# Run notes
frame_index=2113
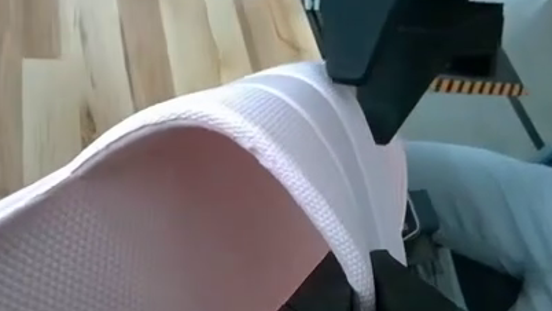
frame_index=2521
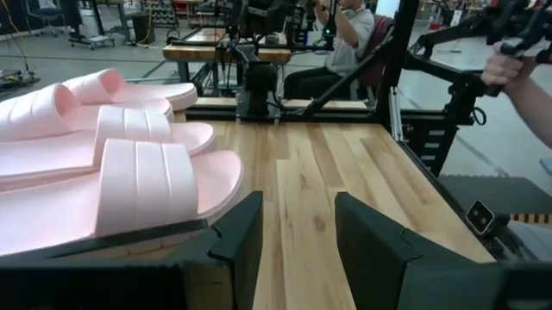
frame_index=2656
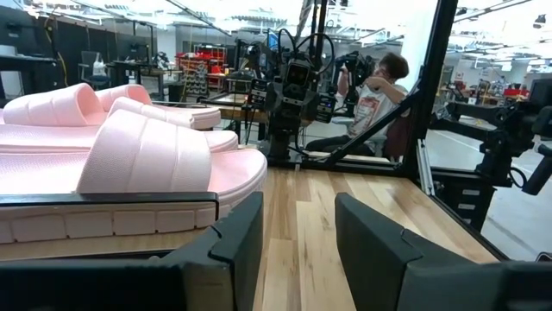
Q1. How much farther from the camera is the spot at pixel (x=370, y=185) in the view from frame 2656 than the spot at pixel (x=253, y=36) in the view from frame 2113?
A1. 151 millimeters.

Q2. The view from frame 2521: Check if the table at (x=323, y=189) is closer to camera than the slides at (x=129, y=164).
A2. No.

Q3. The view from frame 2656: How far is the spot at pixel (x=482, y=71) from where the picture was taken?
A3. Approximately 4269 millimeters.

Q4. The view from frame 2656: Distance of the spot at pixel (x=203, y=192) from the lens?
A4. Approximately 173 millimeters.

